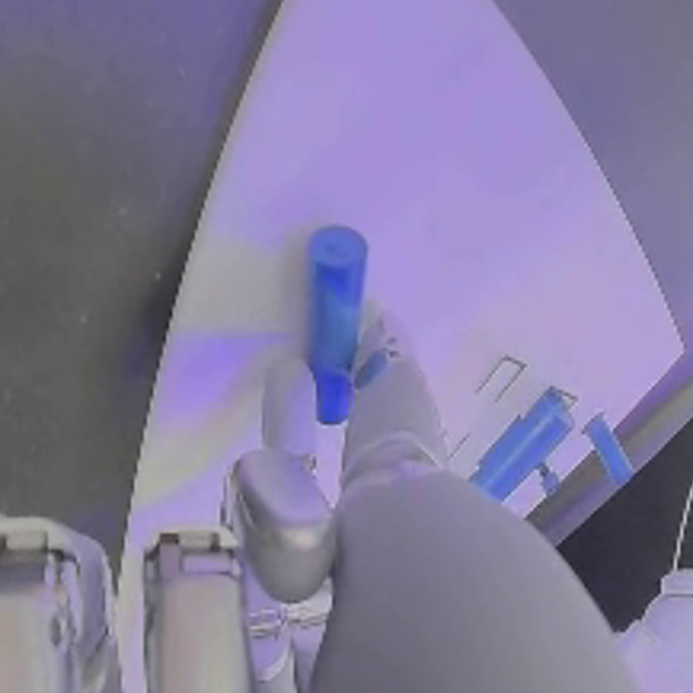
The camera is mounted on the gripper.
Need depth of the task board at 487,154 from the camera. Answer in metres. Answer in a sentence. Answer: Measured from the camera, the task board at 487,154 is 0.117 meters away.
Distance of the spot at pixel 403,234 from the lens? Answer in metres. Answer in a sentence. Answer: By my estimate, the spot at pixel 403,234 is 0.122 meters from the camera.
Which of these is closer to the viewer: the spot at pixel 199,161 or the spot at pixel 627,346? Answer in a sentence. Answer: The spot at pixel 199,161 and the spot at pixel 627,346 differ in depth, and the closer of them is the spot at pixel 199,161.
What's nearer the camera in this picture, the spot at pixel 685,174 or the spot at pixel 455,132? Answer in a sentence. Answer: Looking at the spot at pixel 685,174 and the spot at pixel 455,132, what sits nearer the lens is the spot at pixel 455,132.
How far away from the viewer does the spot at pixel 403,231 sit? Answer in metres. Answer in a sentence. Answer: The distance between the lens and the spot at pixel 403,231 is 0.121 meters.
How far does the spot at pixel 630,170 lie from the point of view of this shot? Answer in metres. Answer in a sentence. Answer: The spot at pixel 630,170 has a depth from the camera of 0.146 meters.
